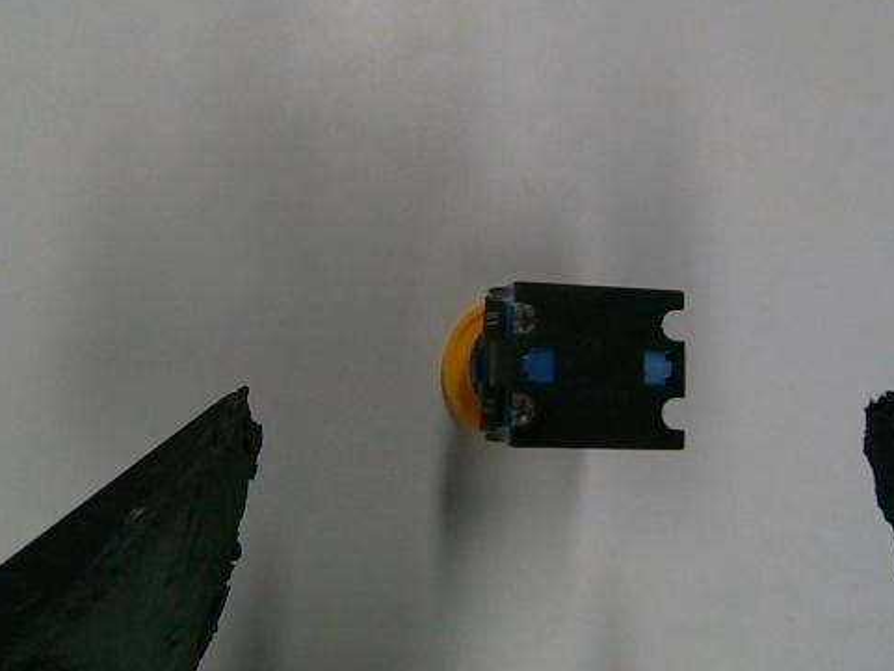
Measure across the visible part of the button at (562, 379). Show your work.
Real span ~ 2.9 cm
Endpoints: (561, 449), (565, 285)
Apparent span = sqrt((565 - 561)**2 + (449 - 285)**2) = 164 px
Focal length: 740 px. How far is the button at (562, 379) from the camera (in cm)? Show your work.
Depth = focal length * real span / apparent span = 740 * 2.9 / 164 = 13.1 cm
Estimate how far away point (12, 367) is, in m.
0.181
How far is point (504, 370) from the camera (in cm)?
13.2
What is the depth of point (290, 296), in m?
0.197
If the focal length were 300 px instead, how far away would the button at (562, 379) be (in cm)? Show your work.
Depth = focal length * real span / apparent span = 300 * 2.9 / 164 = 5.3 cm
